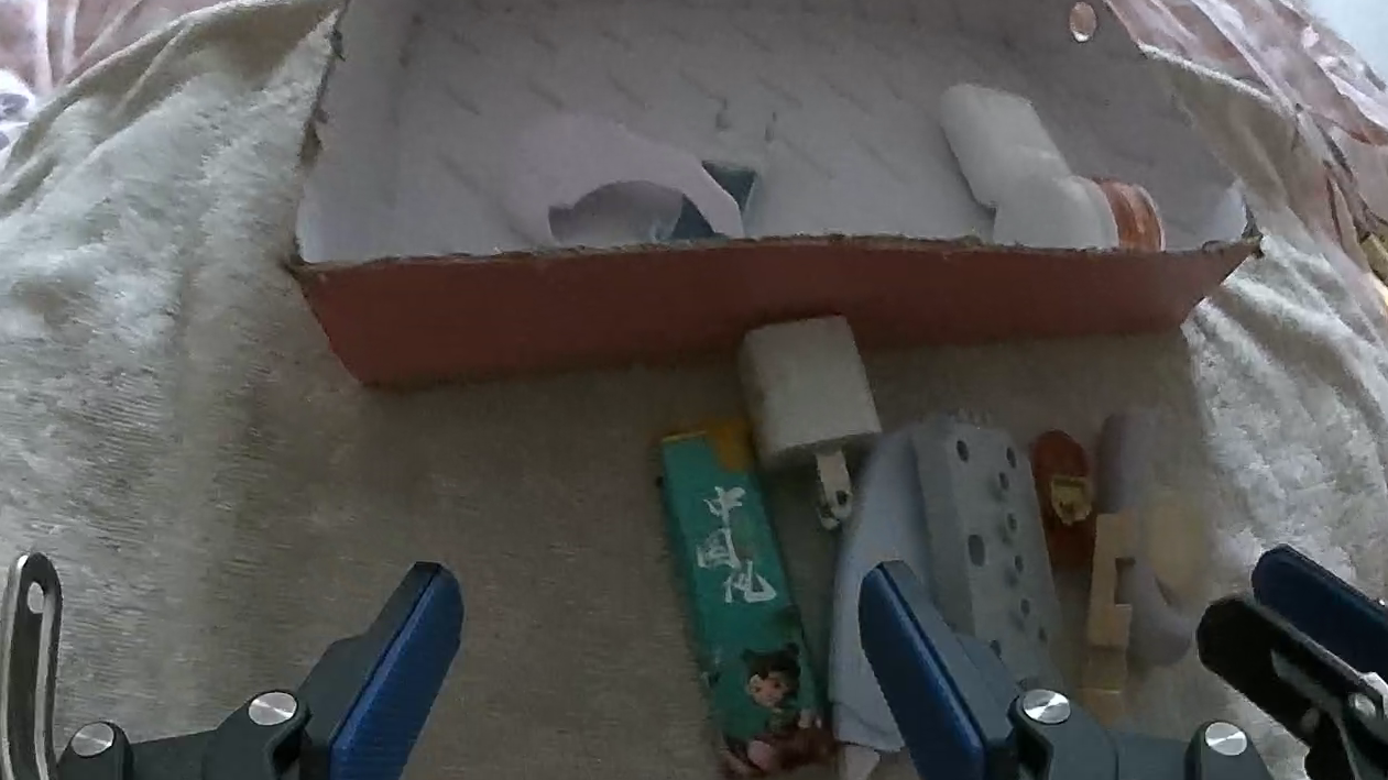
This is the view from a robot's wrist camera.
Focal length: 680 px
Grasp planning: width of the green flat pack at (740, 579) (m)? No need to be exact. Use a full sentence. Width-wise, the green flat pack at (740, 579) comes in at 0.02 m.
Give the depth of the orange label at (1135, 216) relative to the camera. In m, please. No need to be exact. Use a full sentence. The orange label at (1135, 216) is at a depth of 0.16 m.
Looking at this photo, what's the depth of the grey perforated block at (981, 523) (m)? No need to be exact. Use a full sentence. Seen from the camera, the grey perforated block at (981, 523) lies at a depth of 0.14 m.
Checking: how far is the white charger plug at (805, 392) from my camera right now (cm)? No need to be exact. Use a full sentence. The white charger plug at (805, 392) lies at roughly 14 cm from the camera.
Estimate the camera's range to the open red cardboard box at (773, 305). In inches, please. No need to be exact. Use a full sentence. Relative to the camera, the open red cardboard box at (773, 305) sits at a depth of 6 in.
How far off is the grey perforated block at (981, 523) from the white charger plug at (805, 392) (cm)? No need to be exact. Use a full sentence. The actual distance between the white charger plug at (805, 392) and the grey perforated block at (981, 523) is close to 5 cm.
